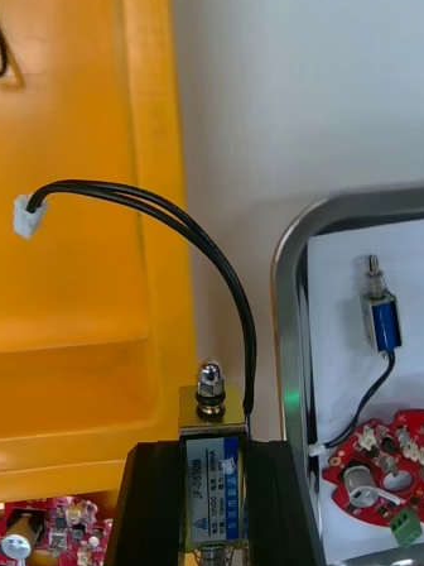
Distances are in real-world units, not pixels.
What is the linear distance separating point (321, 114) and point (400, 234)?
76 millimetres

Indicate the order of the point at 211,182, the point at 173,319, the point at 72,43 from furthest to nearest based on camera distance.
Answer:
the point at 211,182 > the point at 72,43 > the point at 173,319

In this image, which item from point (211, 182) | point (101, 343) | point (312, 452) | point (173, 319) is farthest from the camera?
point (312, 452)

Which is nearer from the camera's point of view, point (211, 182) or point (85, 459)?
point (85, 459)

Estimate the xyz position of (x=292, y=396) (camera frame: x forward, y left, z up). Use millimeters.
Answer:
(251, -39, -55)

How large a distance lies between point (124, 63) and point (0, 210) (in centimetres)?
9.1

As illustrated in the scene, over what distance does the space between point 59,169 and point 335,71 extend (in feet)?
0.462

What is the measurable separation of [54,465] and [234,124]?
169 mm

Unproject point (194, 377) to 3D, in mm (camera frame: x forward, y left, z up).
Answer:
(201, 7, -36)

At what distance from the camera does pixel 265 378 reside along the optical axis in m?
0.280

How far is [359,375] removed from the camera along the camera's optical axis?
28.3 cm

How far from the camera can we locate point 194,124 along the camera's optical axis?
0.761 ft

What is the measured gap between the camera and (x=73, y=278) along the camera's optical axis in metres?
0.250

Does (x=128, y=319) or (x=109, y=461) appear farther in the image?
(x=128, y=319)

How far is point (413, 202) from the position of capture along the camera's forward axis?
0.729 ft

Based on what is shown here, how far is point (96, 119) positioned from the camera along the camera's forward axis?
0.225 m

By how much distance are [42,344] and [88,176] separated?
9.1 centimetres

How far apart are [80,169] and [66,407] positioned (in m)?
0.107

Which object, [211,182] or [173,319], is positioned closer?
[173,319]

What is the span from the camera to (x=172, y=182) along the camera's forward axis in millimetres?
174

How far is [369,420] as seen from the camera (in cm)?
29.3

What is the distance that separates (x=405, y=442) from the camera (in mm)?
282

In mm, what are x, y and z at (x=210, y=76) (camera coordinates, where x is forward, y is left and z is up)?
(225, 1, 98)
